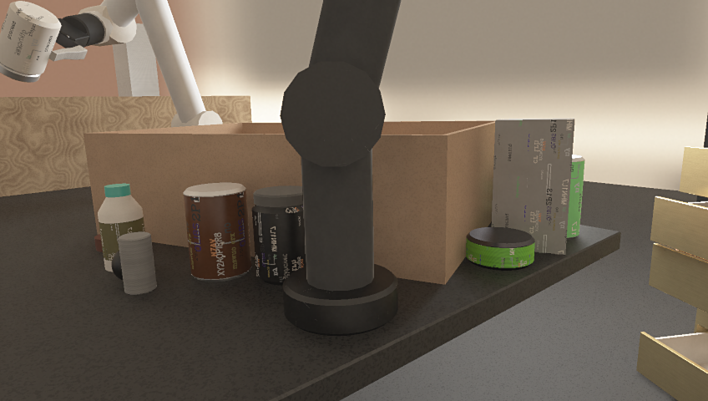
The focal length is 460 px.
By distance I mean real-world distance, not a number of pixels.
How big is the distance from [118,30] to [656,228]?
1502mm

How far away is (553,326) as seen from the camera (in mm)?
1773

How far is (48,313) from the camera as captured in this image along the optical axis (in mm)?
481

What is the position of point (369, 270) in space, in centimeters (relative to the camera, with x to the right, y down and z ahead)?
(1.5, 6.7, 44.6)

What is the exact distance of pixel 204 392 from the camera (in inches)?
13.44

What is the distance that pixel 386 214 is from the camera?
1.797 ft

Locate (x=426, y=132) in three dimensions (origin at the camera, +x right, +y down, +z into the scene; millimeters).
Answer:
(142, -133, 909)

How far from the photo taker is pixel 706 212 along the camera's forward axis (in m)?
1.184

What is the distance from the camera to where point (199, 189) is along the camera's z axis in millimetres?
556

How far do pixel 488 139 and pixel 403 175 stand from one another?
0.841 ft

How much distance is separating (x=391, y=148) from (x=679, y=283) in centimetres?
118.8

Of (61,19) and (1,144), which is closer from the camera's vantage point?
(61,19)

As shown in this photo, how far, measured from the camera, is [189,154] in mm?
664

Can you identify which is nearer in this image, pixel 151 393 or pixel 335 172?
pixel 151 393

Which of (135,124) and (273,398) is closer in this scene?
(273,398)

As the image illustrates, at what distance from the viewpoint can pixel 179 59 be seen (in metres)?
1.043

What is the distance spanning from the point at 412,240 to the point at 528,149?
214mm
